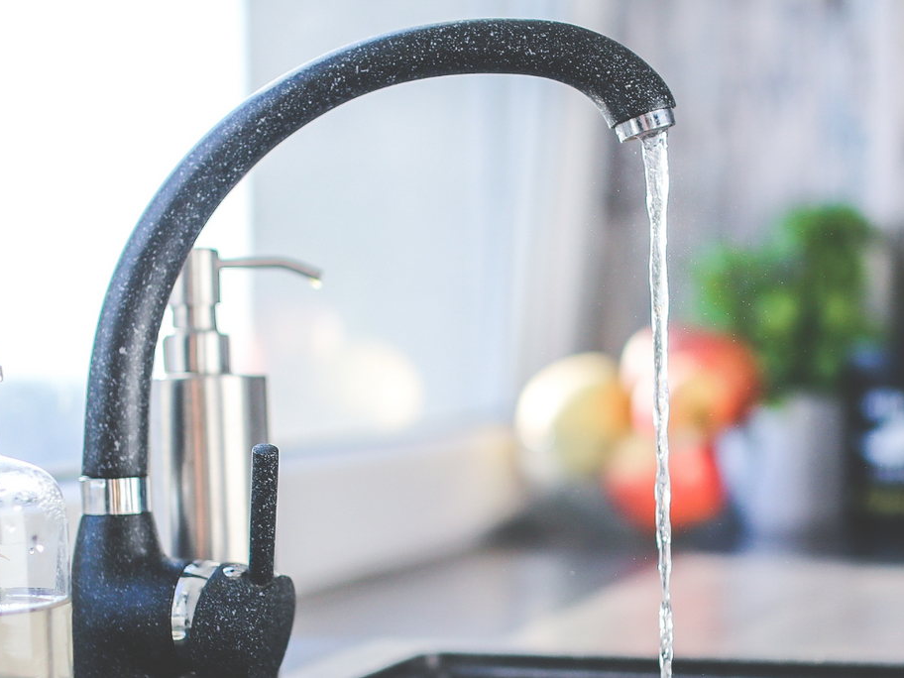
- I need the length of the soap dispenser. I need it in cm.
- 15cm
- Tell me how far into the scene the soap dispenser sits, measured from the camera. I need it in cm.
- 66cm
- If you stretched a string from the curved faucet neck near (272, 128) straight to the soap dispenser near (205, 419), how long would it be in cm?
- 12cm
